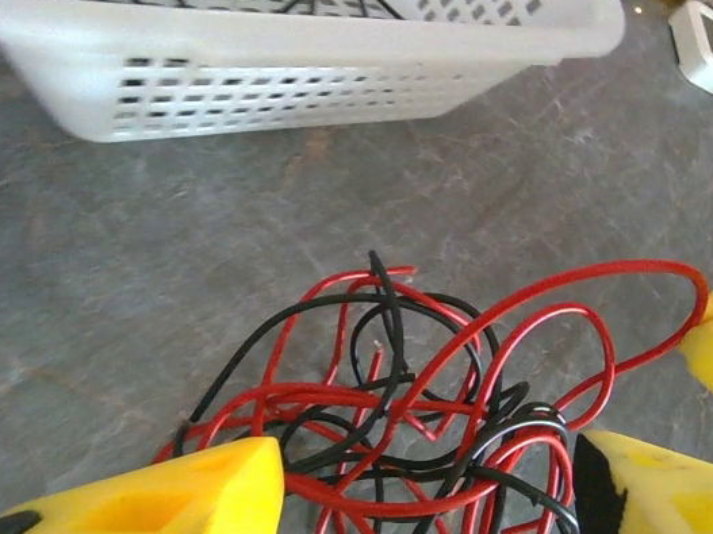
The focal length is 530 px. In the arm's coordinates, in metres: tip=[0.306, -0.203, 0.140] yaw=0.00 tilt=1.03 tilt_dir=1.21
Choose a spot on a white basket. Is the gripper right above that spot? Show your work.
White basket: at (495, 7)
Going straight down, the gripper lands at: (302, 490)
Error right in the image ≈ 0.078 m
Error up in the image ≈ 0.241 m
Image right, in the arm's axes = (cos(yaw), sin(yaw)) = (cos(0.00), sin(0.00)) = (1.000, 0.000)
Image up, in the arm's axes = (-sin(yaw), cos(yaw)) = (0.000, 1.000)
Move = error right · image right + error up · image up = 0.078 · (1.000, 0.000) + 0.241 · (0.000, 1.000) = (0.078, 0.241) m
Goal = tip + move = (0.306, -0.203) + (0.078, 0.241) = (0.384, 0.038) m
Length of the move = √(0.078² + 0.241²) = 0.253 m
Lined up (within 0.02 m)? 0.253 ≥ 0.02, so no
